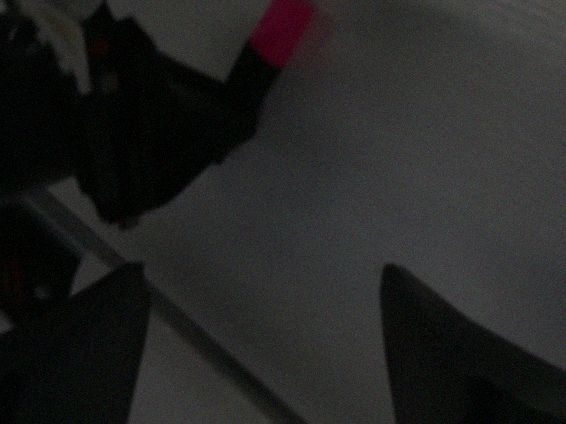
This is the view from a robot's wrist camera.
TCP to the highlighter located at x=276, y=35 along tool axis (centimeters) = 18.6
